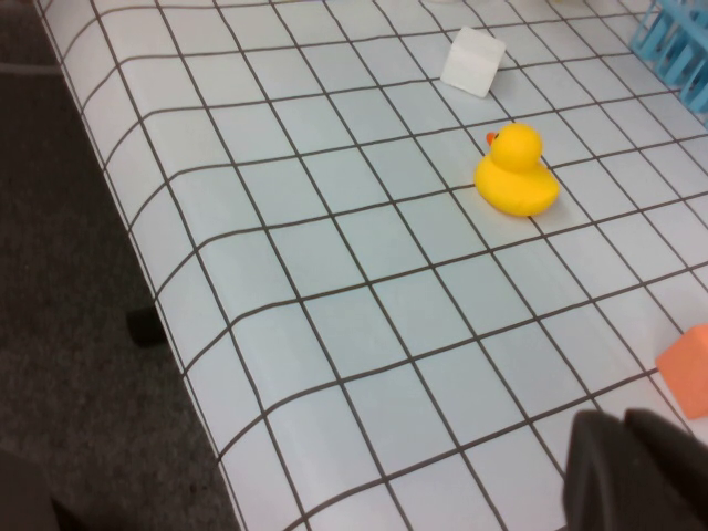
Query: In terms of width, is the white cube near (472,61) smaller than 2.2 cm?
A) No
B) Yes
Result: A
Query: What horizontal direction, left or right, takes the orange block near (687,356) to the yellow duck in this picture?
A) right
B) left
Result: B
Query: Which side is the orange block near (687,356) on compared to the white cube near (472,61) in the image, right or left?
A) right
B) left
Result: A
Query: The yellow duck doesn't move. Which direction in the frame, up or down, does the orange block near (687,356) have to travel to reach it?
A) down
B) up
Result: B
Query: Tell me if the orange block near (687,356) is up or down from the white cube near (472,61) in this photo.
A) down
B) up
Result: A
